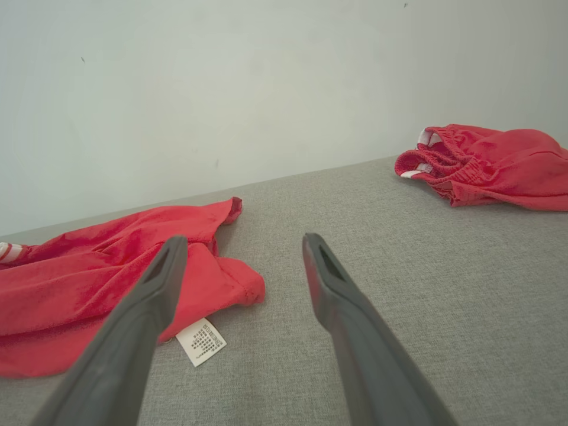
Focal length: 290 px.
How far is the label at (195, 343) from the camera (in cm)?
20.1
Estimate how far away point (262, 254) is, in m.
0.282
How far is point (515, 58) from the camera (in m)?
0.501
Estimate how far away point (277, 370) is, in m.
0.185
